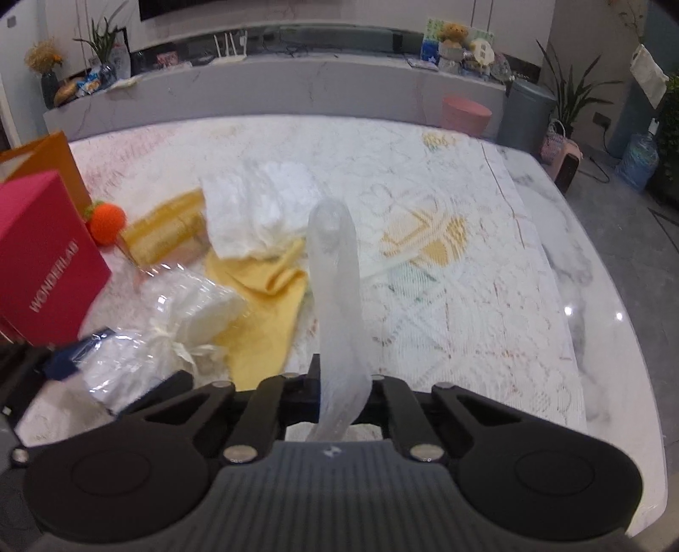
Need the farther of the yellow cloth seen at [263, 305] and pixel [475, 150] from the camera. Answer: Pixel [475, 150].
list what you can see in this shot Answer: A table with a patterned white cover, a red box, an orange box, a small orange ball-like item, a yellow roll, a yellow cloth, white tissue-like material, clear plastic wrap, the black gripper, and in the background plants, a pink bin, a grey bin and a water bottle.
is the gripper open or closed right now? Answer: It looks closed or nearly closed, with a whitish translucent piece at its centre.
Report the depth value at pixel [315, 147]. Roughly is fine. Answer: Approx. 38 centimeters.
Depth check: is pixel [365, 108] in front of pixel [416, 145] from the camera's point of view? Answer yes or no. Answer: No.
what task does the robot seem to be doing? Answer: Probably tidying or picking items off a table
